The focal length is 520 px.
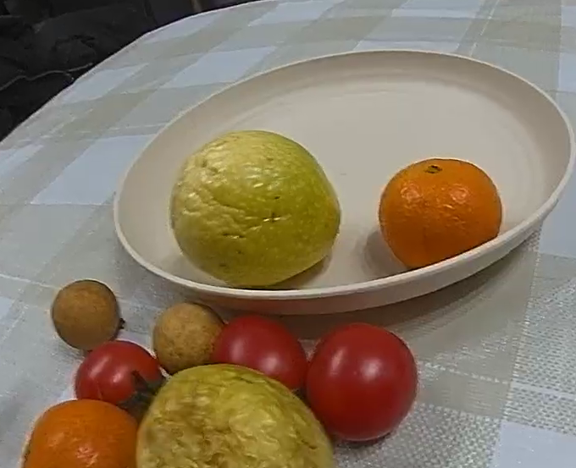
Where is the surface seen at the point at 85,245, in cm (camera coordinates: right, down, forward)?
(-10.7, 0.2, 26.1)

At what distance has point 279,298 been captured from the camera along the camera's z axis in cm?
15.4

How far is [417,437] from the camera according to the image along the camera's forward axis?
13.7 cm

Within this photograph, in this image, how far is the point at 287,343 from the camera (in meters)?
0.15

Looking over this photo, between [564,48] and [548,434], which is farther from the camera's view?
[564,48]

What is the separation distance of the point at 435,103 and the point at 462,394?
0.599 ft

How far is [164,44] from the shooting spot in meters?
0.55

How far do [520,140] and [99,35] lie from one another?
3.141 ft

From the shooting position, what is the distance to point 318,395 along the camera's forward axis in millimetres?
134

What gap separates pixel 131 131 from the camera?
363mm

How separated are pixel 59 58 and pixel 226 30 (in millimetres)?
523

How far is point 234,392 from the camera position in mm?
116

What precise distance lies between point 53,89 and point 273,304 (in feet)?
2.88

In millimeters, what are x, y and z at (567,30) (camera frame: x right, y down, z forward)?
(226, -185, 373)

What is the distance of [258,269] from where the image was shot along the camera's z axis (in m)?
0.17

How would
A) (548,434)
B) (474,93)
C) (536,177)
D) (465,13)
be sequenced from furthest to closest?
1. (465,13)
2. (474,93)
3. (536,177)
4. (548,434)

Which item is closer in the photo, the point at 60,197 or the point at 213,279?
the point at 213,279
